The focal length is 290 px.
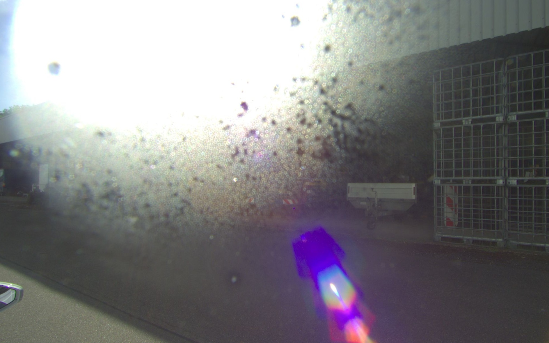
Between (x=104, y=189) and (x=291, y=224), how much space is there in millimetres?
10449

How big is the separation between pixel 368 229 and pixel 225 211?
5180 millimetres

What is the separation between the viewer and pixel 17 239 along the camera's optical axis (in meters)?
6.88

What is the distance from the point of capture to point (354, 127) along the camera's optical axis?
18367 millimetres

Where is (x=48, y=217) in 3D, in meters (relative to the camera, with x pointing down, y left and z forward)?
(1.64, 8.35, 10.58)

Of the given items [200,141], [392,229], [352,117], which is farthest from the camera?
[200,141]

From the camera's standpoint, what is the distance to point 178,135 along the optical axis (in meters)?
23.0

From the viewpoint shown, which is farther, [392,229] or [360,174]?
[360,174]

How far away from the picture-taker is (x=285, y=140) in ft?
73.0

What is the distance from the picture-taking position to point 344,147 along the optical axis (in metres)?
21.7

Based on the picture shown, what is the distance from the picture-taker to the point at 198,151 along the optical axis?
80.7 feet

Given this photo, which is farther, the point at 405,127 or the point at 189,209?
the point at 405,127

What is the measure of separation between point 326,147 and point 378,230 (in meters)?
15.7

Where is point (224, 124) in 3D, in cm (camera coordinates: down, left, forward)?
(-307, 338, 1944)

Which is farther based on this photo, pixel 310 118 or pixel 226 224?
pixel 310 118

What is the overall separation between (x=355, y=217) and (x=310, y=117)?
342 inches

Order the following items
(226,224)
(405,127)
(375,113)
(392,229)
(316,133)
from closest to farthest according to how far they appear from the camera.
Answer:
(392,229)
(226,224)
(375,113)
(405,127)
(316,133)

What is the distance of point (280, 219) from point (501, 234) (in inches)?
221

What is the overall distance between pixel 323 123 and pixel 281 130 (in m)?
3.53

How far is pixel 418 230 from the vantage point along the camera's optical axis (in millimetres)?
7202

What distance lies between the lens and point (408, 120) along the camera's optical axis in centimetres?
1640

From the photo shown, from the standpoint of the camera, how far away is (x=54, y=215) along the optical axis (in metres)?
11.2

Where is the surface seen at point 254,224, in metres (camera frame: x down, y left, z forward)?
(1.48, 0.57, 8.37)
